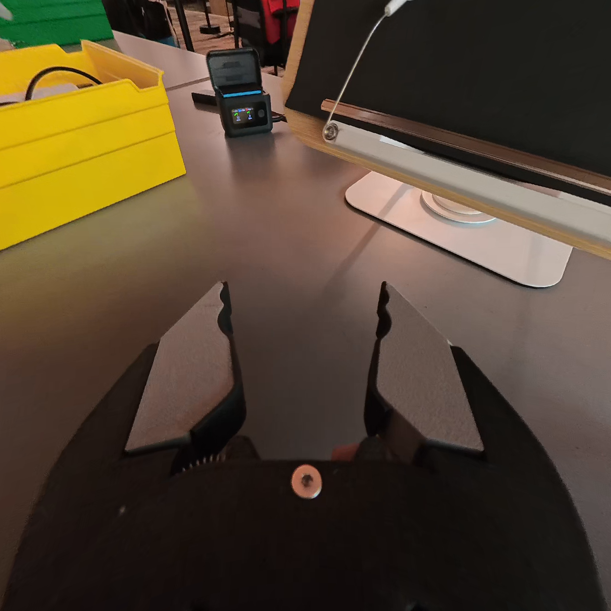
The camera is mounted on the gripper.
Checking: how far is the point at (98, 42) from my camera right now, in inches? 31.3
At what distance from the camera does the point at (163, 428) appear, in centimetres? 6.3
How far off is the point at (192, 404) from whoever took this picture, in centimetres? 6.8
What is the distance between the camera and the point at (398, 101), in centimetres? 18.2
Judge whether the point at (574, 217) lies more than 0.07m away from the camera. yes
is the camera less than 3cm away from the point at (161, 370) no
